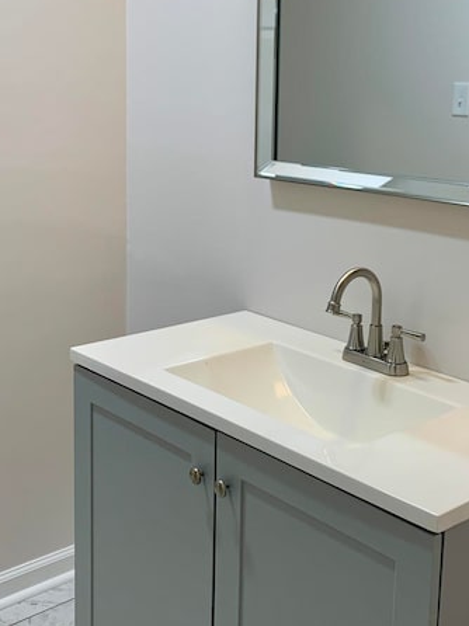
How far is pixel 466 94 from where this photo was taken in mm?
1700

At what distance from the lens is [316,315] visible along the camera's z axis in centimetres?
213

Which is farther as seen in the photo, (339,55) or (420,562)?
(339,55)

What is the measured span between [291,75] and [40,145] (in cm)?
77

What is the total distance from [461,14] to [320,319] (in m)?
0.77

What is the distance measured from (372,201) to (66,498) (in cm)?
136

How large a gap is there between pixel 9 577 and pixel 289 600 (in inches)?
51.6

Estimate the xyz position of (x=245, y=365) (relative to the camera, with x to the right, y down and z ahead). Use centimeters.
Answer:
(2, 11, 200)

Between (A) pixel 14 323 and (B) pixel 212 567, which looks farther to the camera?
(A) pixel 14 323

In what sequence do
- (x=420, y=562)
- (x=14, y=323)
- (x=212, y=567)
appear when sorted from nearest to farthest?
1. (x=420, y=562)
2. (x=212, y=567)
3. (x=14, y=323)

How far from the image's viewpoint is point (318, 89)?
1996 mm

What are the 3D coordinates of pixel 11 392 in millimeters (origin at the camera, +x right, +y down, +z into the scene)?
(-609, 214, 2542)

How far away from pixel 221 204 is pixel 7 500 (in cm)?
103

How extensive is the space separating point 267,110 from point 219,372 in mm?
631

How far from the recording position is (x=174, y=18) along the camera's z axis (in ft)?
7.74

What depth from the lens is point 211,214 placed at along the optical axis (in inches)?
93.7

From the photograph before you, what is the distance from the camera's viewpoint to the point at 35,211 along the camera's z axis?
8.11 ft

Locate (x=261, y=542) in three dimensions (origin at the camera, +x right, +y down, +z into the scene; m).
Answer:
(0.05, 0.39, 1.62)

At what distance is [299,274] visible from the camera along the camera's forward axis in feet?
7.07

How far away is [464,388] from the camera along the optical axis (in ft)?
5.87

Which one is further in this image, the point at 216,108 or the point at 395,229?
the point at 216,108

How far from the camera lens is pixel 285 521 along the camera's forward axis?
1563 millimetres

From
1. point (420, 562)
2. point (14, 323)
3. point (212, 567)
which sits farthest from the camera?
point (14, 323)
